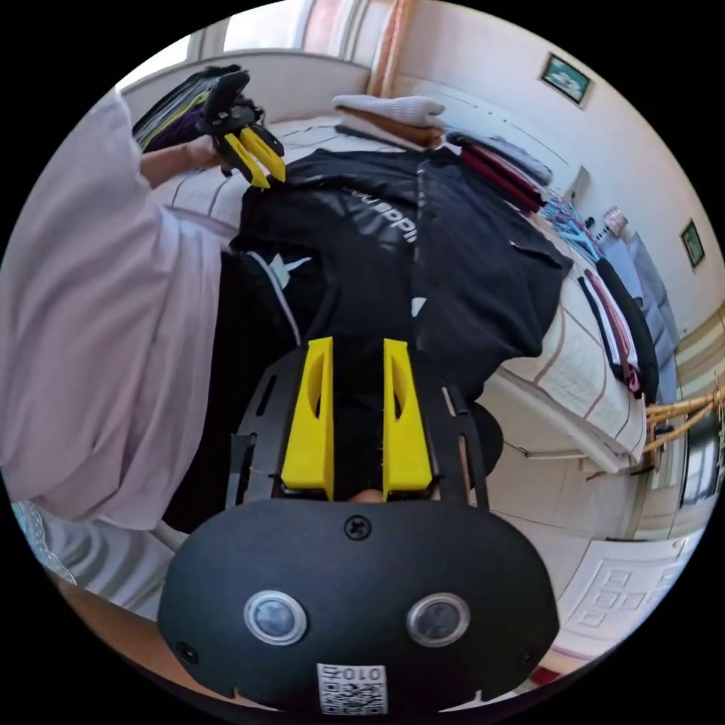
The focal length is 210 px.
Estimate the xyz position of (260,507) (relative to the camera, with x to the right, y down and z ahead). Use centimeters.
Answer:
(-2.8, 3.8, 4.7)

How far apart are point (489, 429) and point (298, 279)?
289mm

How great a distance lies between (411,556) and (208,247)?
11.65 inches

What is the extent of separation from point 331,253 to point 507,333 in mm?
260

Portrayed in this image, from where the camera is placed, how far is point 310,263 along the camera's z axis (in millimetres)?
234

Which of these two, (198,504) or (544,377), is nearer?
(198,504)

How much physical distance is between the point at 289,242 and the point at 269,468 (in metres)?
0.304

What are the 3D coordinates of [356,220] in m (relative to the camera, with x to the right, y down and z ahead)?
(-0.009, -0.217, 0.266)

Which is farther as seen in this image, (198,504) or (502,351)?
(502,351)

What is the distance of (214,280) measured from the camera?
17.4 cm

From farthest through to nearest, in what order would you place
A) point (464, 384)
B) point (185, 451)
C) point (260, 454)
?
1. point (464, 384)
2. point (185, 451)
3. point (260, 454)

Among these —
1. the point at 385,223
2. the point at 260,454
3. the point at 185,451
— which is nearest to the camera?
the point at 260,454

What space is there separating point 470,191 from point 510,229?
0.119 metres

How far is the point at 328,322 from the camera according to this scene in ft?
0.696

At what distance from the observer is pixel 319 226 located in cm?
26.6

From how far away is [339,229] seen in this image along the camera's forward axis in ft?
0.867

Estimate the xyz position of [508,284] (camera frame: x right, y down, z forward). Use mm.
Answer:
(213, -123, 252)

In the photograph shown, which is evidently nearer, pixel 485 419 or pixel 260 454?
pixel 260 454

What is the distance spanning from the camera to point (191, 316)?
0.145 m

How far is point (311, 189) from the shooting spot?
0.270m

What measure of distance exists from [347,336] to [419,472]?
169 mm

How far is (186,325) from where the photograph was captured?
0.140m

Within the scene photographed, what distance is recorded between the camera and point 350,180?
26.3cm
